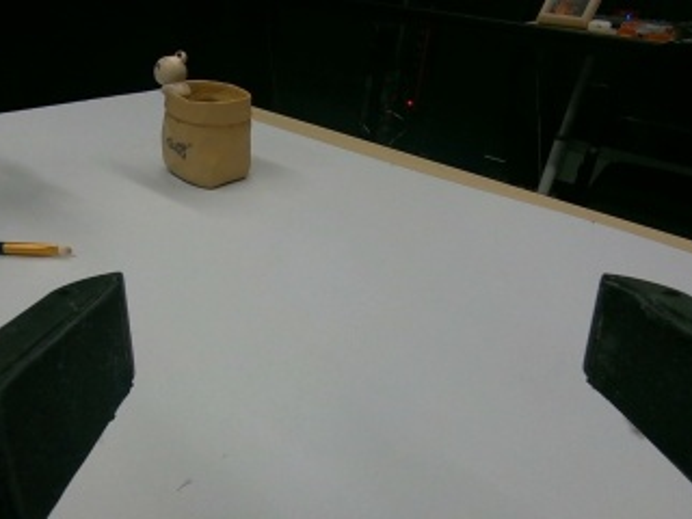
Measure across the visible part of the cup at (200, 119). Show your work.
True size ~ 7.3 cm
Edges: (163, 123), (249, 114)
Size in pixels = sqrt((249 - 163)**2 + (123 - 114)**2) = 86 px
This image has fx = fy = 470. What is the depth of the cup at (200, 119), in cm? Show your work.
Depth = focal length * true size / size in pixels = 470 * 7.3 / 86 = 39.9 cm
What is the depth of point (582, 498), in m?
0.19
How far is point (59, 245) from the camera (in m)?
0.32
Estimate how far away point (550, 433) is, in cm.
21.5
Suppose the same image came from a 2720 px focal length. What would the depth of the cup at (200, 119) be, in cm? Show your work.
Depth = focal length * true size / size in pixels = 2720 * 7.3 / 86 = 230.9 cm
